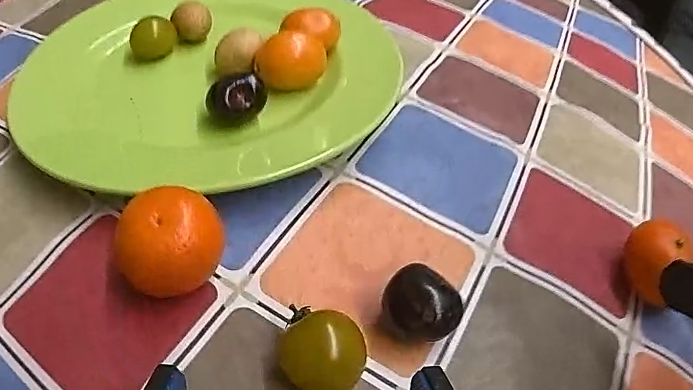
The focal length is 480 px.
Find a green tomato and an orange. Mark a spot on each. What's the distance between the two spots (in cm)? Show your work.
Green tomato: pixel (321, 352), depth ≈ 14.5 cm
Orange: pixel (169, 240), depth ≈ 15.6 cm
Gap across the image ≈ 6.1 cm
Depth gap = 15.6 − 14.5 = 1.1 cm
Distance = √(gap across the image² + depth gap²) = √(6.1² + 1.1²) = 6.2 cm
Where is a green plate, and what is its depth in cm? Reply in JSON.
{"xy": [86, 129], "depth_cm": 22.1}
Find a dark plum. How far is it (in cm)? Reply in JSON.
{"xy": [421, 301], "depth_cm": 15.7}
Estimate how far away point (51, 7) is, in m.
0.333
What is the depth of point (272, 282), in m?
0.184
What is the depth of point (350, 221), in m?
0.203
